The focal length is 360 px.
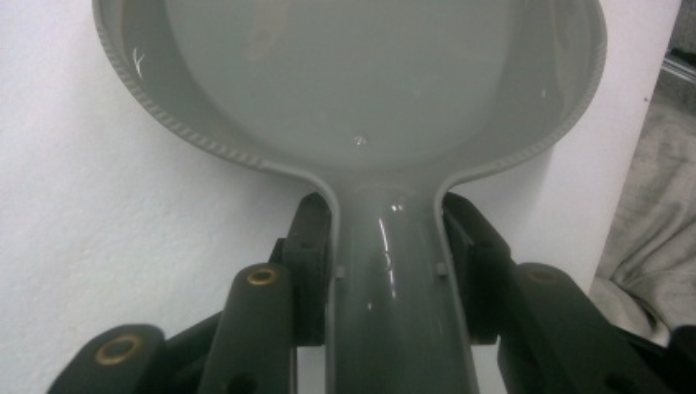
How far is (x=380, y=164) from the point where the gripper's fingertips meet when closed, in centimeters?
2.3

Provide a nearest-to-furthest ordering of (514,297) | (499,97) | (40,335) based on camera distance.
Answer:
(514,297) → (40,335) → (499,97)

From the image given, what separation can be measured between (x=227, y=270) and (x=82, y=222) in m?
0.053

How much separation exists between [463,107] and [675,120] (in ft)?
0.898

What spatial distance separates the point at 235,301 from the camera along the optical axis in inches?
2.50

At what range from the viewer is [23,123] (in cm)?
13.2

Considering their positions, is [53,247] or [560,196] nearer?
[53,247]

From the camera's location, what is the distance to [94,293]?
11.5 centimetres

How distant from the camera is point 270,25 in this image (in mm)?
150

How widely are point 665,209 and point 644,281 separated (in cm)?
6.0

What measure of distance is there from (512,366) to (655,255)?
0.307 metres

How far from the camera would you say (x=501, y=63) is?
147mm

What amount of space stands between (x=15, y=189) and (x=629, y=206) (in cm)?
38.4

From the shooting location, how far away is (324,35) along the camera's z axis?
15.8 cm

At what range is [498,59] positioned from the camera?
0.487 ft

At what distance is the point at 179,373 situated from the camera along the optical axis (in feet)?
0.201

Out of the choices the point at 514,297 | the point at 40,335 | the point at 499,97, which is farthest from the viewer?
the point at 499,97

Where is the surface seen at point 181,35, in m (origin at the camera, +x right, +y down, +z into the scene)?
(-0.065, -0.063, 0.137)

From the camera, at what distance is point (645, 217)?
28.7 centimetres

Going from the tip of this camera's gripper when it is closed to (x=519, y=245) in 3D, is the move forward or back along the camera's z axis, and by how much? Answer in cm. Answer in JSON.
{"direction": "forward", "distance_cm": 2.4}

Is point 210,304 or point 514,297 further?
point 210,304

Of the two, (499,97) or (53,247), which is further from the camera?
(499,97)

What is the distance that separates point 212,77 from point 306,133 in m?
0.043

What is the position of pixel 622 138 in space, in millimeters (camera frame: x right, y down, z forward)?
(124, -26, 160)

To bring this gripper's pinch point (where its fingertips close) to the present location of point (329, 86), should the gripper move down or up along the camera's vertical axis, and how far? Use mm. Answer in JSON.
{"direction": "up", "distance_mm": 54}

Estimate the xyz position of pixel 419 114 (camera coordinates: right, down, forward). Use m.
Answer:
(0.028, -0.033, 0.142)

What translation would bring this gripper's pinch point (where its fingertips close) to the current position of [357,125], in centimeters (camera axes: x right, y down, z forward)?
(-0.6, -3.5, 2.5)
